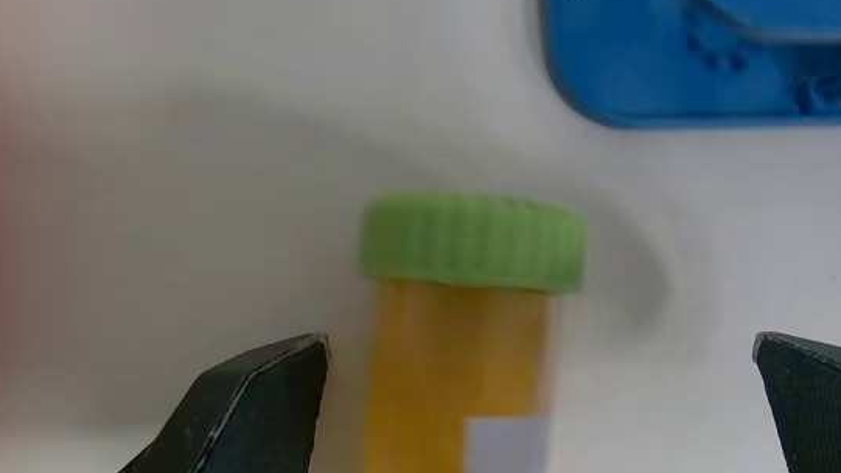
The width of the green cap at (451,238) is 1.3 cm.
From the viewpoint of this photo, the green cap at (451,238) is 8.5 cm away.
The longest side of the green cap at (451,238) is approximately 3.4 cm.
